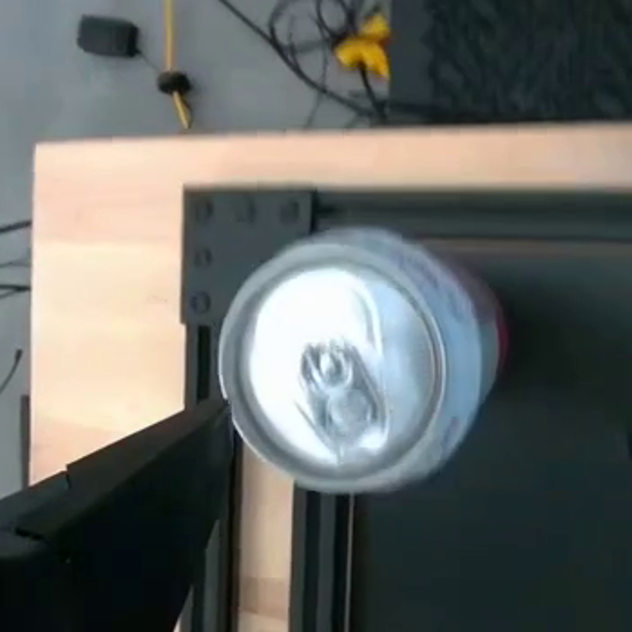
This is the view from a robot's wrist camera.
Question: Tell me the width of the soda can in the real world. Use cm. Just the number.
Answer: 6.3

Question: How far from the camera would you say the soda can is (cm)? Just the number.
Answer: 13.0

